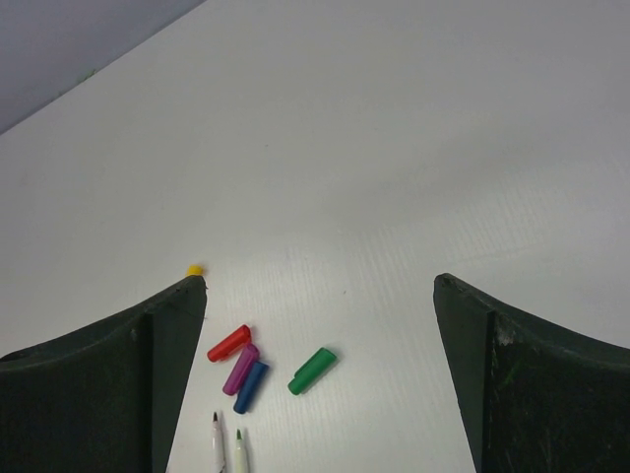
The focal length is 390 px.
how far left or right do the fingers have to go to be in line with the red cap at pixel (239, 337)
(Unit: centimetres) For the red cap at pixel (239, 337): 6.5 cm left.
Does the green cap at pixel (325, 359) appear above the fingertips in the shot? No.
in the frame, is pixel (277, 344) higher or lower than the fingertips Pixel (277, 344) is lower in the frame.
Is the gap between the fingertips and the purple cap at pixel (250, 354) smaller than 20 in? yes
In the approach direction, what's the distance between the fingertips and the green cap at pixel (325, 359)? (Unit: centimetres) About 2.6 cm.
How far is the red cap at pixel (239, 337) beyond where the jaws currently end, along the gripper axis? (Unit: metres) Still 0.053 m.
